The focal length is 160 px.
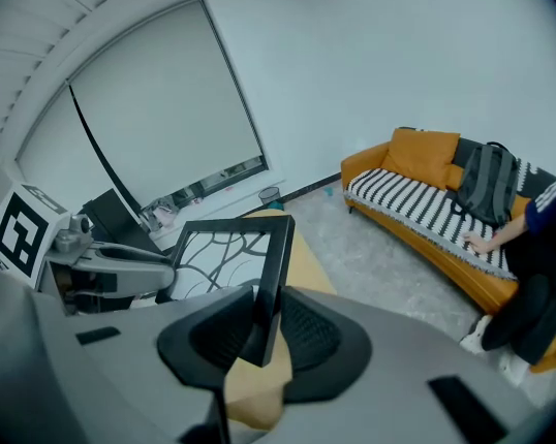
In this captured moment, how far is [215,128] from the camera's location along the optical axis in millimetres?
1332

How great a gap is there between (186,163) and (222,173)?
1.436 ft

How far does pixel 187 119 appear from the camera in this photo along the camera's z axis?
1199mm

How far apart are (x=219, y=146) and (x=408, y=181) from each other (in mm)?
1674

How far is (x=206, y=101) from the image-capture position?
46.05 inches

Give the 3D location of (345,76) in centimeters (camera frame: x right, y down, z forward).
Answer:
(72.9, -147.8, 115.6)

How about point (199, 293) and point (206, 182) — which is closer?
point (199, 293)

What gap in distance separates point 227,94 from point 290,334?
1795 millimetres

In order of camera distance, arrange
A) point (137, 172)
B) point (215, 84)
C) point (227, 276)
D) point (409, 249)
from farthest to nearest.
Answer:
point (137, 172)
point (215, 84)
point (409, 249)
point (227, 276)

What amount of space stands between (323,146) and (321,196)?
1.872 ft

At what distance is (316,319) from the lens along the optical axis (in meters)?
0.074

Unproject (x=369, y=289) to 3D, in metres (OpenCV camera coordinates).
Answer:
(0.540, 0.402, 0.817)

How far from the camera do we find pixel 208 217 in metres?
1.564

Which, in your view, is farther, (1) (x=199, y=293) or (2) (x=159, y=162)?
(2) (x=159, y=162)

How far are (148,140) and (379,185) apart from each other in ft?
6.950

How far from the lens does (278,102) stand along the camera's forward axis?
4.046ft

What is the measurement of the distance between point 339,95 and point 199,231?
1.910 m

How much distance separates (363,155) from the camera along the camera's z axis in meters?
1.016

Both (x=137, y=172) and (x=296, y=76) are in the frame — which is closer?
(x=296, y=76)

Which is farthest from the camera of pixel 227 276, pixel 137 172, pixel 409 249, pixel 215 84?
pixel 137 172

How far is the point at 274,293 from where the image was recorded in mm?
111

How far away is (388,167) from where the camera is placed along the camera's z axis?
100.2cm

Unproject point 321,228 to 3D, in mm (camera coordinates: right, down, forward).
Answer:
(383, 60, 1333)
